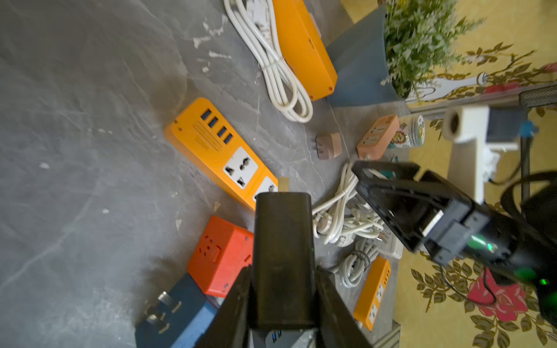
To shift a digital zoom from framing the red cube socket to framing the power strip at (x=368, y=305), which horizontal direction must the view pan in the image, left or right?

right

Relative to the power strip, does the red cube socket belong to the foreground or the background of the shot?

the foreground

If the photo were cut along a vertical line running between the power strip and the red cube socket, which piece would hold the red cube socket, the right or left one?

left

